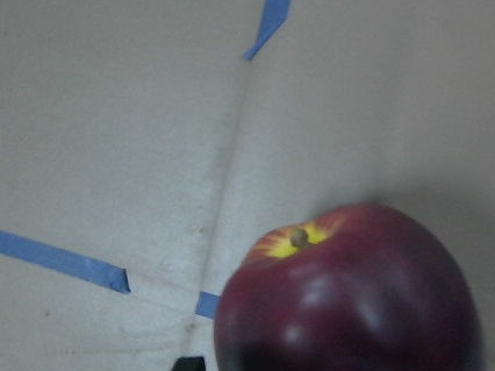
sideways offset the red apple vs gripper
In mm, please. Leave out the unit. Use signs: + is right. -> -5
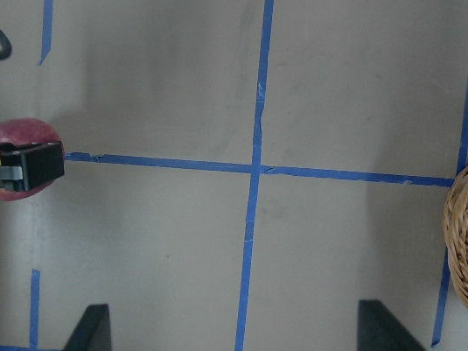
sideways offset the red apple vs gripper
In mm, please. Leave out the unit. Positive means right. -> -184
